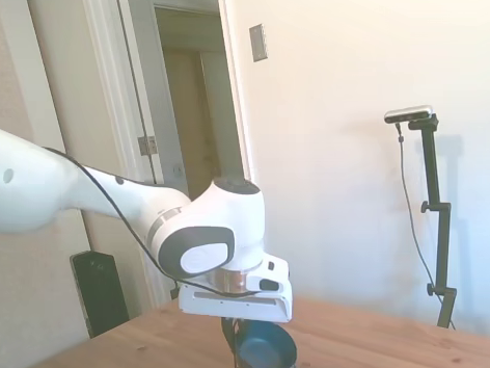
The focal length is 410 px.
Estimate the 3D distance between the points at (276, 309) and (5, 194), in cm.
43.1
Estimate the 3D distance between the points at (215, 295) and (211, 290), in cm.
1.4
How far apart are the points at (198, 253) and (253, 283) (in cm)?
12.5
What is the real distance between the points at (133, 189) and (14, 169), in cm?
20.8
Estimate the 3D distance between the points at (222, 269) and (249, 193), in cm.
13.2
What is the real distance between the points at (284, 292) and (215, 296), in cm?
12.1
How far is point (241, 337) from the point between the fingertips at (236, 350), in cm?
5.0
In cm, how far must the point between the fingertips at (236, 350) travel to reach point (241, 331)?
6.5
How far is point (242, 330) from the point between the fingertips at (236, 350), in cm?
6.8
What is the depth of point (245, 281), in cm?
64.7
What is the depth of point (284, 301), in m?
0.682
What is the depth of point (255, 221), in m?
0.607
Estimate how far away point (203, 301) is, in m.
0.704
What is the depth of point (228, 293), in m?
0.674
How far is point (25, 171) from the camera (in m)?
0.416
